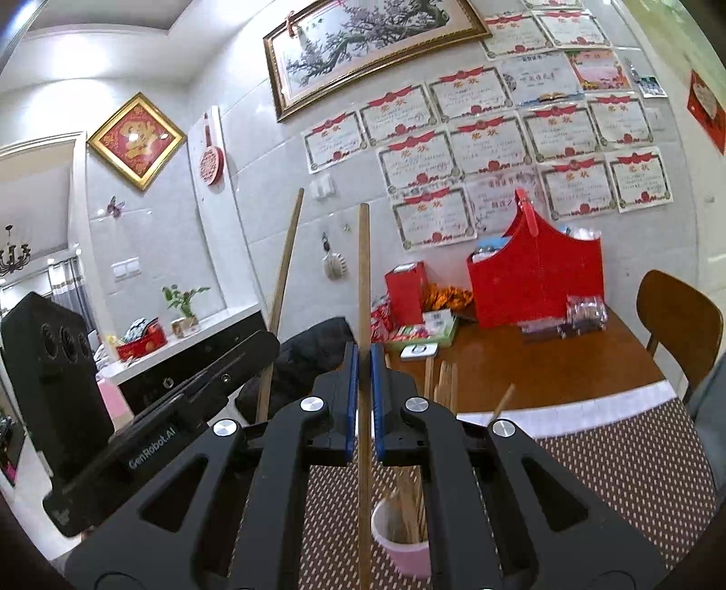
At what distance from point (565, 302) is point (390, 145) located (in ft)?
2.547

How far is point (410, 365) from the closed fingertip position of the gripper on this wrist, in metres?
0.605

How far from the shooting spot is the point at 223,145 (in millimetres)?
1286

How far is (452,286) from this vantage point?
975 mm

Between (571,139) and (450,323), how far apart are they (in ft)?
2.444

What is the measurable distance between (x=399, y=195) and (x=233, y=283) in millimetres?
1071

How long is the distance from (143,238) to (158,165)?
44.8 cm

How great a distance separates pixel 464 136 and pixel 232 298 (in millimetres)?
1452

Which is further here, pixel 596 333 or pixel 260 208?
pixel 260 208

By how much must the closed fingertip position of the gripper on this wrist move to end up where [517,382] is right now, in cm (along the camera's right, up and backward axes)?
(30.6, -17.2, -34.9)

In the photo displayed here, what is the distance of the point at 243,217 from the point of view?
1348 millimetres

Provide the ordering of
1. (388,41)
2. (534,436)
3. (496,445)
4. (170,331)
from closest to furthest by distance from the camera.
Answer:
(496,445) < (534,436) < (388,41) < (170,331)

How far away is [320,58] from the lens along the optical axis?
91.3 centimetres

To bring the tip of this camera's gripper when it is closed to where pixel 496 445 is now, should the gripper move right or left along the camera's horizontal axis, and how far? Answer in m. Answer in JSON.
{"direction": "right", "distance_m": 0.035}

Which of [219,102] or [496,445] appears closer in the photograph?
[496,445]

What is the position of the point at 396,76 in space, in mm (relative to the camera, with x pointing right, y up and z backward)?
(118, 753, -833)

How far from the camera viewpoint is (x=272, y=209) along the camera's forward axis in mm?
1249

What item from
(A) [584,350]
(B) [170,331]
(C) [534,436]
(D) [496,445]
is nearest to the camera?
(D) [496,445]

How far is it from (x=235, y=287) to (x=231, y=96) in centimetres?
110.5

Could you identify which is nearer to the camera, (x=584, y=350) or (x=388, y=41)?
(x=584, y=350)

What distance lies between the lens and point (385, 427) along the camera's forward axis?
0.078m

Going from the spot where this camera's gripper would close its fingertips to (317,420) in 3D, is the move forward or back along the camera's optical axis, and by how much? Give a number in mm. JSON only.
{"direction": "back", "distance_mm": 52}

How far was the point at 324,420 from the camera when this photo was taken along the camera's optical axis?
0.079m

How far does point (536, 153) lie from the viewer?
0.717 metres

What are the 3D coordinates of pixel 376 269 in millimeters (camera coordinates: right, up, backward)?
(47, 40, -1092)

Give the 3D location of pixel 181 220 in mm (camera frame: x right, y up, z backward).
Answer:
(-1075, 347, -1361)

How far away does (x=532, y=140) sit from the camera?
708 mm
